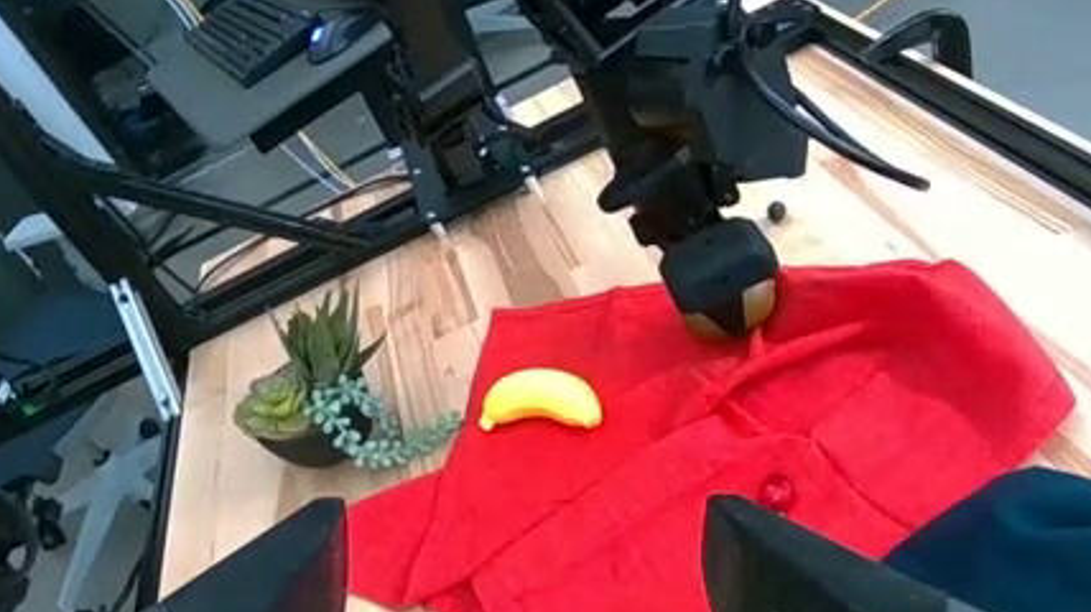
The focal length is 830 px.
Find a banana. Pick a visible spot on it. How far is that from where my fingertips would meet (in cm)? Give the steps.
Where the fingertips would meet: pixel (537, 528), depth ≈ 10.9 cm
Banana: pixel (534, 391), depth ≈ 59.1 cm
Forward = object depth - fingertip depth = 59.1 - 10.9 = 48.2 cm
Right of the fingertips ≈ 4.4 cm
Down from the fingertips ≈ -1.6 cm
Straight-line distance = √(forward² + right² + down²) = √(48.2² + 4.4² + (-1.6)²) = 48.4 cm
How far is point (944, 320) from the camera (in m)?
0.49
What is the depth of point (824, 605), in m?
0.07
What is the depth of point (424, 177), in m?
0.89
